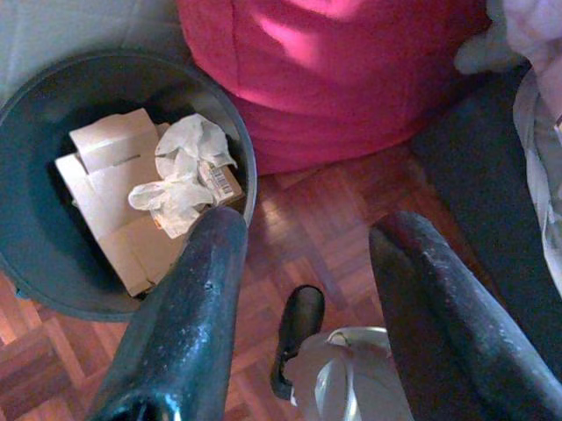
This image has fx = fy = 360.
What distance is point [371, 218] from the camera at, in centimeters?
about 65.8 centimetres

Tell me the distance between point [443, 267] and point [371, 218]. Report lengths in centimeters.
about 60.4 centimetres

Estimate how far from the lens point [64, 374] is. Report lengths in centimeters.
about 61.1 centimetres

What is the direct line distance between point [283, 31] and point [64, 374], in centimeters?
about 66.7 centimetres

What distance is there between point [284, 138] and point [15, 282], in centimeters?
about 35.5 centimetres

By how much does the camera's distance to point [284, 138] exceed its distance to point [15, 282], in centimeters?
about 11.5 centimetres

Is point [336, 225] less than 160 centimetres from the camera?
yes

